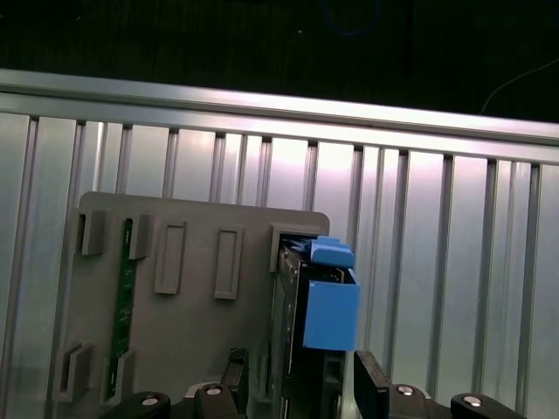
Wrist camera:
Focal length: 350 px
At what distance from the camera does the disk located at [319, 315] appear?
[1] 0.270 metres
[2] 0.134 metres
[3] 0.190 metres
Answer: [2]
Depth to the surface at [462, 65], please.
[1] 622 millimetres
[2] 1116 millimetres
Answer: [2]
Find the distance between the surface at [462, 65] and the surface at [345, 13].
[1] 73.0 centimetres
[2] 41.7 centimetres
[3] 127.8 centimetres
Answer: [2]
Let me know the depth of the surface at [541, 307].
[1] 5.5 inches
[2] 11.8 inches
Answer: [2]
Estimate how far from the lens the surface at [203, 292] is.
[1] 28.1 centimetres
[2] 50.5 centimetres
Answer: [1]
